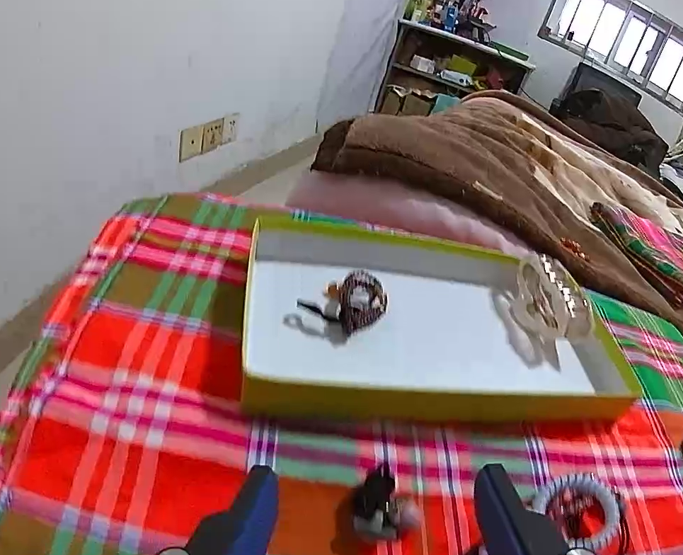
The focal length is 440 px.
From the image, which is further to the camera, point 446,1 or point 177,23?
point 446,1

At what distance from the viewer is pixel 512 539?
0.238 feet

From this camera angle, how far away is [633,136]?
6.157ft

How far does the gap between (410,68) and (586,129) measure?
3.173ft

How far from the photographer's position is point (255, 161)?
4.826 feet

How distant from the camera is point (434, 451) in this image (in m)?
0.219

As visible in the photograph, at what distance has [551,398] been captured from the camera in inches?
9.13

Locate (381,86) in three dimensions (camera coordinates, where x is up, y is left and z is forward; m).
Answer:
(1.070, -0.197, 2.242)

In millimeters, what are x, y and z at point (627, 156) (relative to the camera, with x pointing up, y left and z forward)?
(718, -1472, 1892)

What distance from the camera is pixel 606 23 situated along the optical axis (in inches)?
76.42

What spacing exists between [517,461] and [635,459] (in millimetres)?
112

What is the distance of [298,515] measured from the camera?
0.176m

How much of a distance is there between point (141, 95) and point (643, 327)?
3.391ft

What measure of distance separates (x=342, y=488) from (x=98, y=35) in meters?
0.901

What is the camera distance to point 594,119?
1.928m

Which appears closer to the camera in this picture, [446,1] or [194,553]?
[194,553]

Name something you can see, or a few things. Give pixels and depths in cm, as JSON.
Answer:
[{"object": "tray", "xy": [431, 399], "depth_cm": 21.7}]

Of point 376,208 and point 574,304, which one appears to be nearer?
point 574,304
